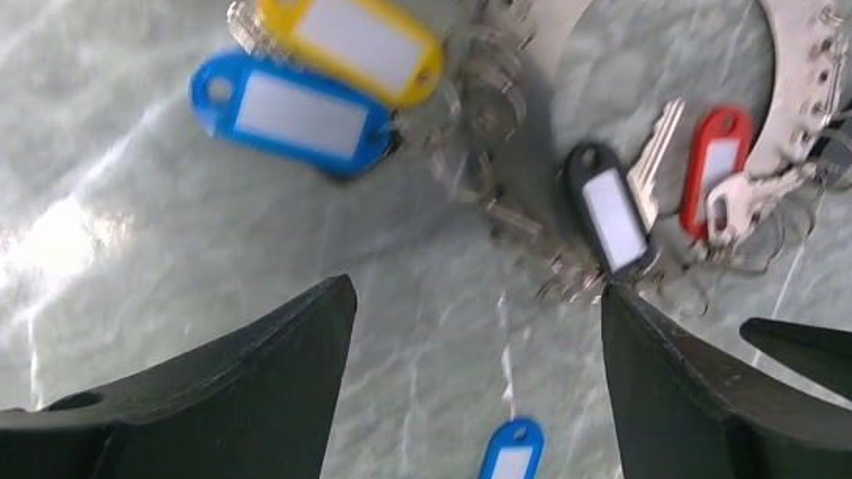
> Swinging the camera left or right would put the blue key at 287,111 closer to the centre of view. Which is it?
Left.
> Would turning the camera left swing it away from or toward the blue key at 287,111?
Toward.
